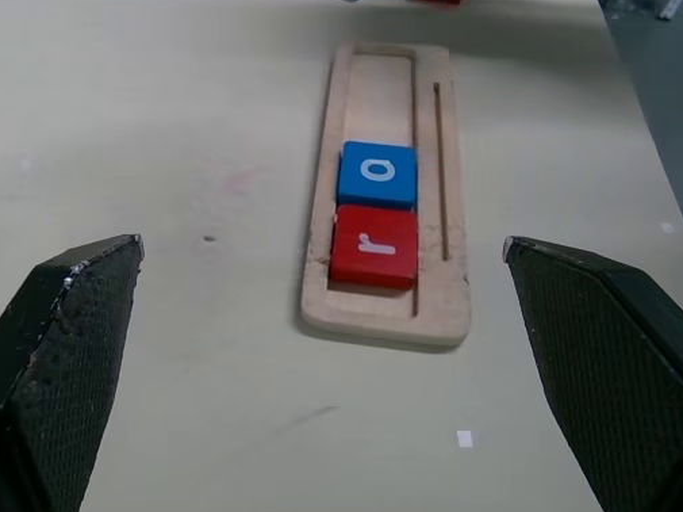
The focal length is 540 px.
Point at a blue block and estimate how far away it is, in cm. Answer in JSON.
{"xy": [376, 172], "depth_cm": 21.5}
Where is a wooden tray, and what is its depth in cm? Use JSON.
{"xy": [391, 91], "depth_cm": 25.8}
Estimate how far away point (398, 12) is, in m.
0.308
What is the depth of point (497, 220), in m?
0.213
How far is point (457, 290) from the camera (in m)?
0.189
